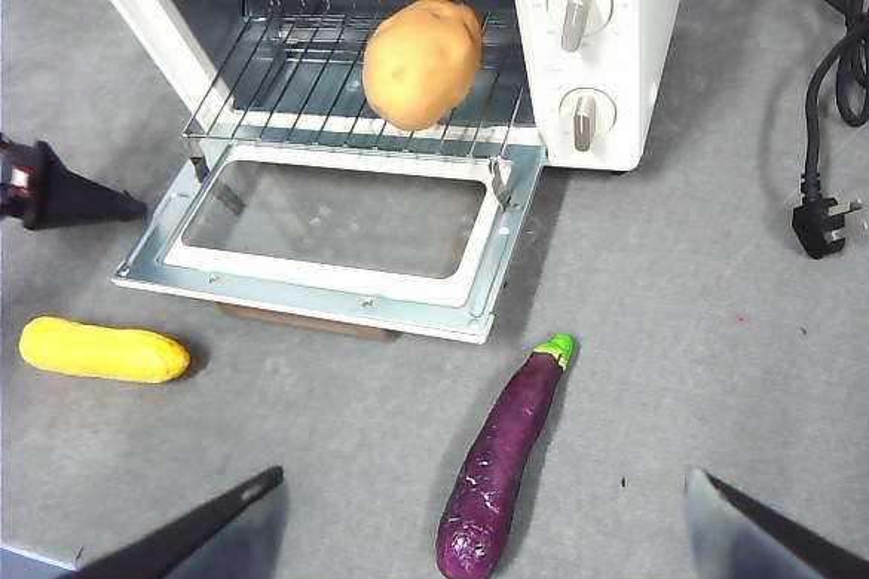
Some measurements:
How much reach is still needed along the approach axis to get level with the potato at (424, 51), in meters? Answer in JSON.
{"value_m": 0.324}

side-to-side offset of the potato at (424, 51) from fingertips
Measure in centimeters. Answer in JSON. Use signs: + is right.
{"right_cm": -3.7}

